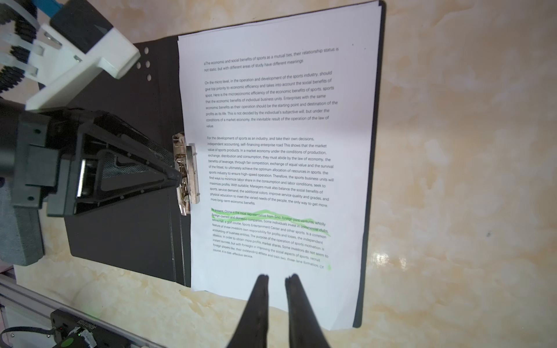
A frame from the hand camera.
<question>i need the depth for the surface at (441,288)
(in centimeters)</question>
<answer>18.9 cm</answer>
<question>i need the depth for the surface at (111,260)
(in centimeters)</question>
<answer>32.3 cm</answer>
<question>i need the depth for the surface at (356,97)
(in centimeters)</question>
<answer>18.5 cm</answer>
<question>i need the depth for the surface at (428,306)
(in centimeters)</question>
<answer>19.5 cm</answer>
